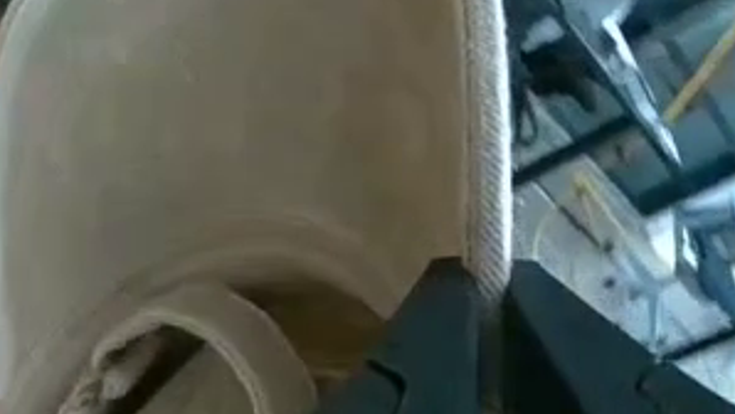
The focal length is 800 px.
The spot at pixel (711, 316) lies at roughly 418 centimeters from the camera.
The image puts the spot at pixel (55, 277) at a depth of 18 centimeters.
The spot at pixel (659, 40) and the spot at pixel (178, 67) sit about 465 centimeters from each other.
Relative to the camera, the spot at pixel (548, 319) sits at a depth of 8 centimeters.
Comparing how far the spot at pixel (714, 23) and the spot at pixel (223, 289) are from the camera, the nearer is the spot at pixel (223, 289).
